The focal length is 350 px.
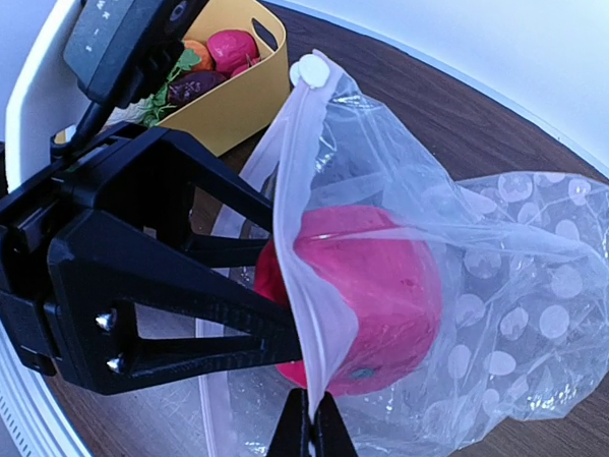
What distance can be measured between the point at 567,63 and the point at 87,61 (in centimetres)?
47.8

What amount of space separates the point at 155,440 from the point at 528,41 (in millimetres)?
649

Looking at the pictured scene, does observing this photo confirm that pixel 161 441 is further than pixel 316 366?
Yes

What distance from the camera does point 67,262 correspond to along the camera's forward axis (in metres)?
0.066

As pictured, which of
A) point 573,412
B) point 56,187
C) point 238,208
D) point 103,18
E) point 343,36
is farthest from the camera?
point 343,36

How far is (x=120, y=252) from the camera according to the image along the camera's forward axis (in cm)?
7.7

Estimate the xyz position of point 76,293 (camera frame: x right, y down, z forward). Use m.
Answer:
(-0.056, 0.016, 0.071)

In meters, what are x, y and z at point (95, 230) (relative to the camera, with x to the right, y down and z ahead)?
(-0.053, 0.001, 0.076)

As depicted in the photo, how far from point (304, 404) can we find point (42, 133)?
0.371ft

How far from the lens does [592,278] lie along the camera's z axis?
25.9cm

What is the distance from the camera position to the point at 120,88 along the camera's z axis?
8.4 cm

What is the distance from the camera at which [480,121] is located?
40.1 cm

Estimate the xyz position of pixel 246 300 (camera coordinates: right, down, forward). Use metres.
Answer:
(-0.016, 0.020, 0.095)

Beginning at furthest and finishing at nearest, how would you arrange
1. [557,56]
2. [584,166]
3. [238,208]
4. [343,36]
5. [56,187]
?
[343,36] → [584,166] → [557,56] → [238,208] → [56,187]

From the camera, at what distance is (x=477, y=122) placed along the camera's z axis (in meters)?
0.401

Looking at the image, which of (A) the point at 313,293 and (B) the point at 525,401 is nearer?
(A) the point at 313,293

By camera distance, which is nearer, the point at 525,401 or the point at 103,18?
the point at 103,18

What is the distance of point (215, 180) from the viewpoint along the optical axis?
0.139 m

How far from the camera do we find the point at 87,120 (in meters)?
0.095

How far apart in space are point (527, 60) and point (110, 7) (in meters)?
0.474

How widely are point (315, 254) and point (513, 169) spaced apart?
14.53 inches

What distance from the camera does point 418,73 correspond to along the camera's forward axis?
444 mm

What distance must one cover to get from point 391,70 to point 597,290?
0.388 meters
